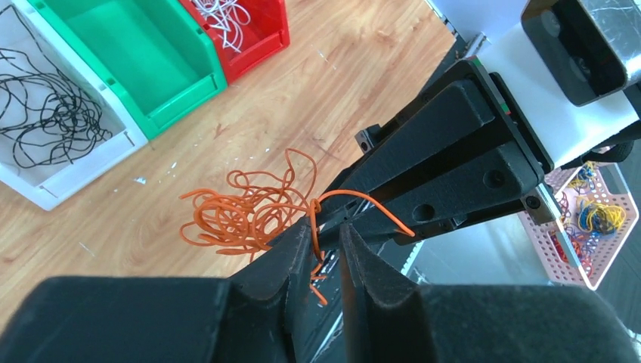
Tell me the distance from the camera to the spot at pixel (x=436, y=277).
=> Maybe 22.5 inches.
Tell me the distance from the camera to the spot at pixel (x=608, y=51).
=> Maybe 3.8 inches.
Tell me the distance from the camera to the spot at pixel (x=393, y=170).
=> Maybe 5.9 inches.
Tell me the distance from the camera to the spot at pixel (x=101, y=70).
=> Maybe 12.7 inches.
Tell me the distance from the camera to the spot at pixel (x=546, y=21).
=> Maybe 4.5 inches.
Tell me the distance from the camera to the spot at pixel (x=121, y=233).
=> Maybe 14.9 inches.
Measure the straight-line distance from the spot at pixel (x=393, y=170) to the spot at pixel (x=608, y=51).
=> 3.3 inches or so.
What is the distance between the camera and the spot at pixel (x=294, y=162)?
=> Approximately 19.2 inches.
